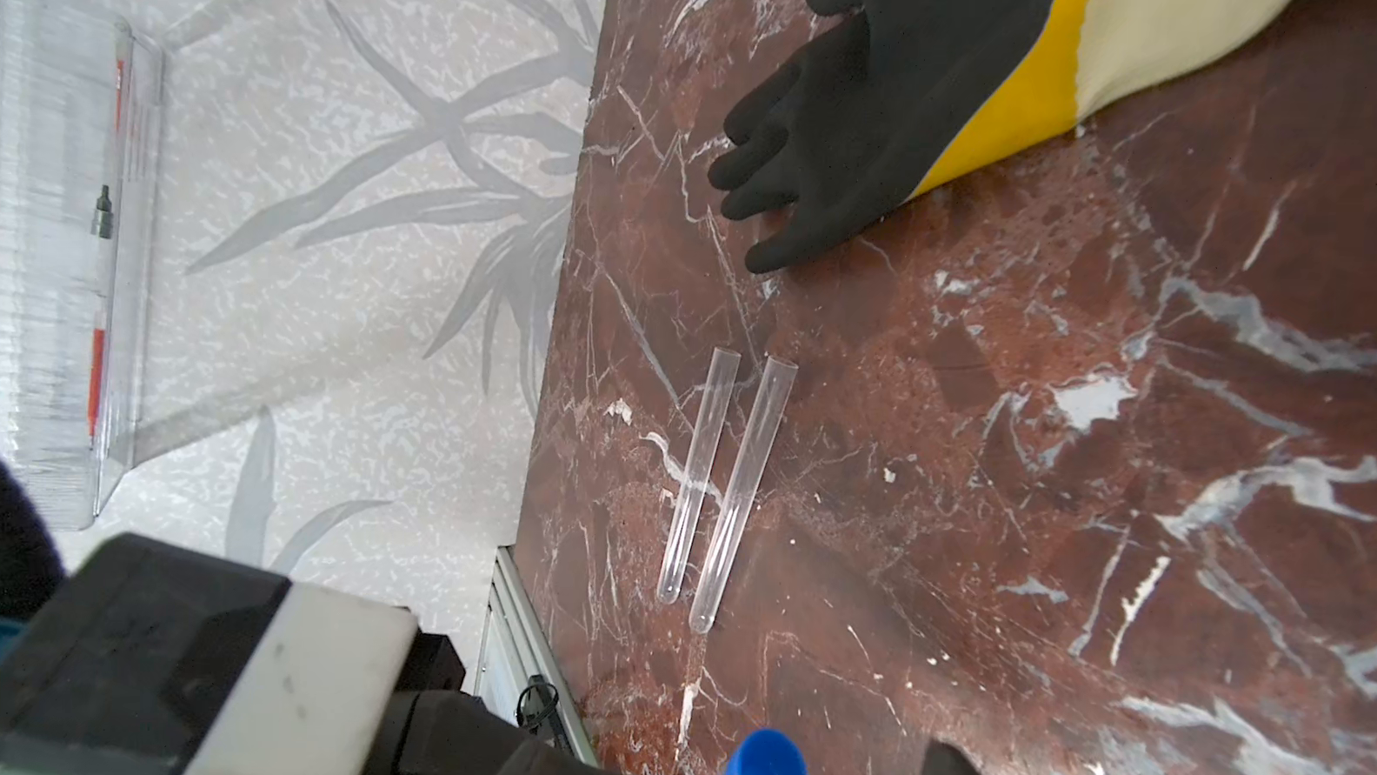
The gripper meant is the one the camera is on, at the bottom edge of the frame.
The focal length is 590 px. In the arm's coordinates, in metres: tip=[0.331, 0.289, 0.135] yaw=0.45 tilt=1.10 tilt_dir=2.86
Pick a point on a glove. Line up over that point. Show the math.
Glove: at (1015, 12)
Spot straight below the gripper: (1107, 673)
Error right in the image: about 0.002 m
Error up in the image: about 0.185 m
Image right, in the arm's axes = (cos(yaw), sin(yaw)) = (cos(0.45), sin(0.45)) = (0.900, 0.435)
Image up, in the arm's axes = (-sin(yaw), cos(yaw)) = (-0.435, 0.900)
Move = error right * image right + error up * image up = 0.002 * (0.900, 0.435) + 0.185 * (-0.435, 0.900) = (-0.079, 0.167) m
Target = tip + move = (0.331, 0.289) + (-0.079, 0.167) = (0.252, 0.456) m
Distance to move = sqrt((-0.079)^2 + 0.167^2) = 0.185 m
Already lined up (within 0.02 m)? 0.185 >= 0.02, so no
